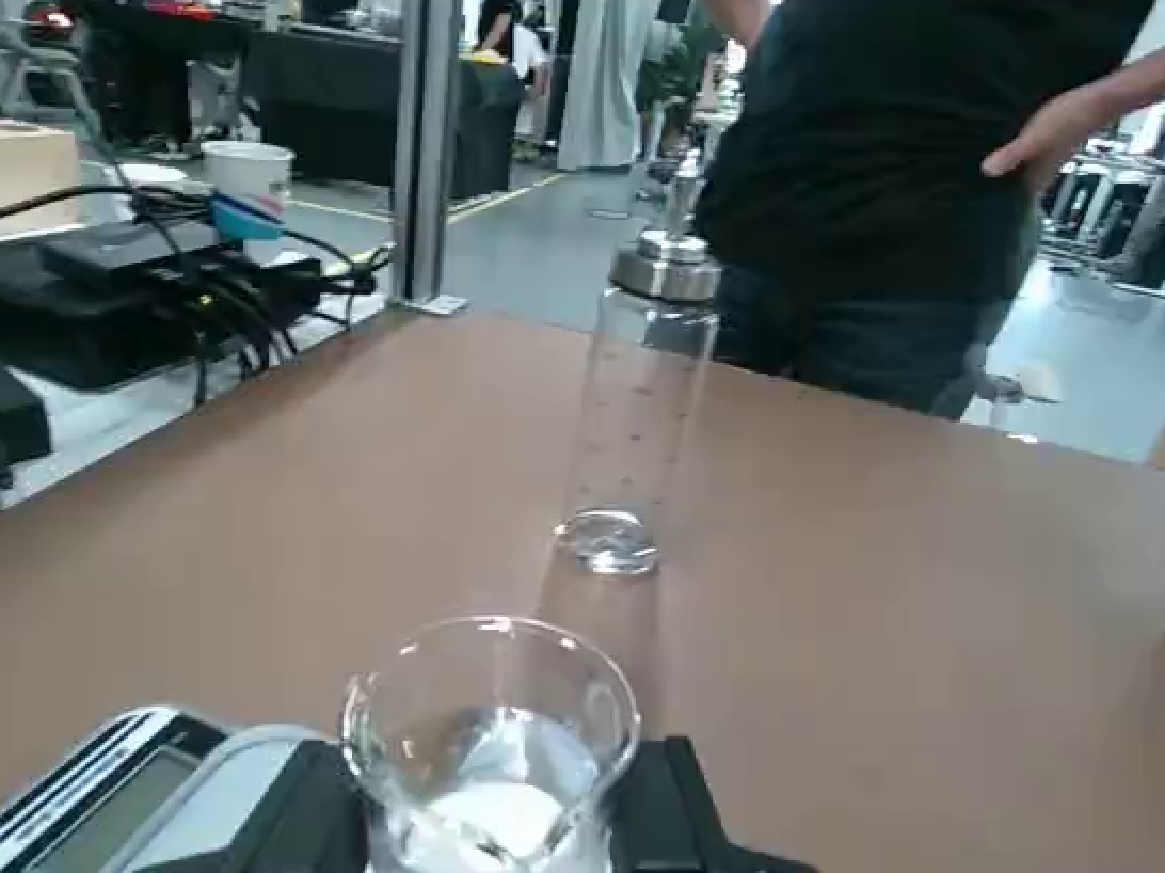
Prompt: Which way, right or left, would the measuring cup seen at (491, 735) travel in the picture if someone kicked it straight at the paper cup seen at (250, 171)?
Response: left

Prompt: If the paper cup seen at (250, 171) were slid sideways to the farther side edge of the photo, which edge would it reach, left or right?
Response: right

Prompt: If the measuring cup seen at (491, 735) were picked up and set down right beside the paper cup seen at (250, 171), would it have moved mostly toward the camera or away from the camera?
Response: away from the camera

